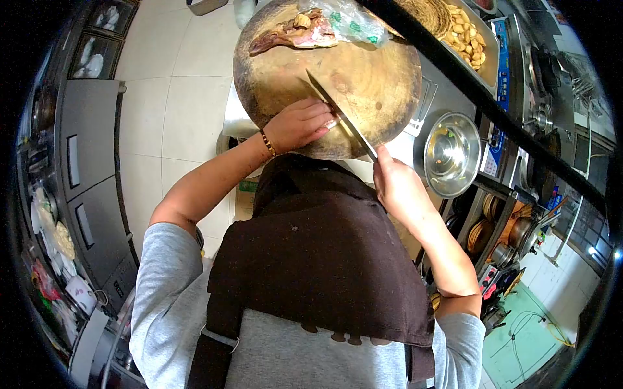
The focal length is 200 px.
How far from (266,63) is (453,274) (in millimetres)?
505

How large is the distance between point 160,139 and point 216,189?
4.029 ft

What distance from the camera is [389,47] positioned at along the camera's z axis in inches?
12.91

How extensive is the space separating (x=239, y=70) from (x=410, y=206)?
385 mm

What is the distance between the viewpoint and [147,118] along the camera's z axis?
923 millimetres

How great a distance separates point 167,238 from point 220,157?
157 mm

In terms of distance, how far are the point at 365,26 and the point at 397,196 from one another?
314 mm

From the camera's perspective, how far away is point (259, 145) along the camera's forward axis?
32.3 centimetres

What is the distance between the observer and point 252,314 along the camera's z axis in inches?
5.75

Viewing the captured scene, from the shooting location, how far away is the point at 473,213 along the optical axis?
1.127 metres

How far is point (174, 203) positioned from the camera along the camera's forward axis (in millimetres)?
250

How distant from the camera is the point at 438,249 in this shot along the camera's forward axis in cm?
25.2

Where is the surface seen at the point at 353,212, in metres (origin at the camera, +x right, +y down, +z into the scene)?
(0.047, 0.020, 0.255)

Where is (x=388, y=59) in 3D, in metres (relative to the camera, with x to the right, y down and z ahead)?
(0.158, -0.302, 0.340)

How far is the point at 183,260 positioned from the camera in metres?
0.201

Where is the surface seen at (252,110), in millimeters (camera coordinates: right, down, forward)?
(-126, -169, 348)

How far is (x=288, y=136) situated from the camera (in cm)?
32.4
